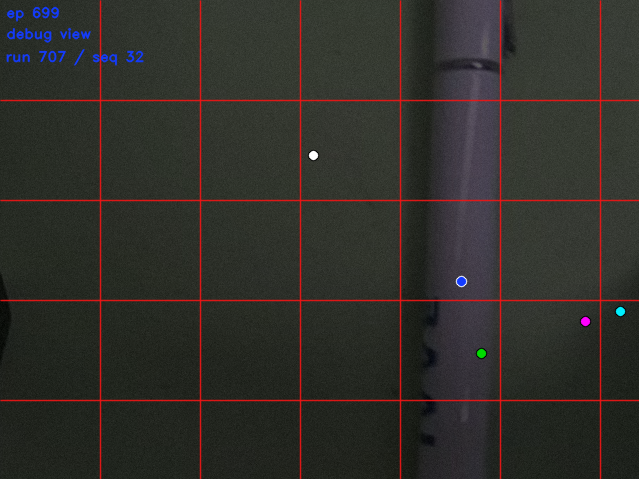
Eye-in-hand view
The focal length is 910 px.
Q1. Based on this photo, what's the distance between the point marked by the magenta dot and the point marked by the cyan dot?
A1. 0.2 inches

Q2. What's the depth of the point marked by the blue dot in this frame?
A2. 4.7 inches

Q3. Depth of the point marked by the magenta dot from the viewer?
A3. 5.0 inches

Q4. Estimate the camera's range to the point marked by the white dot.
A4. 5.0 inches

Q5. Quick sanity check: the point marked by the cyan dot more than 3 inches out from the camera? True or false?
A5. true

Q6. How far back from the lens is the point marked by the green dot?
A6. 4.7 inches

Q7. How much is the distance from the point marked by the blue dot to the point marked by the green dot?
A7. 0.4 inches

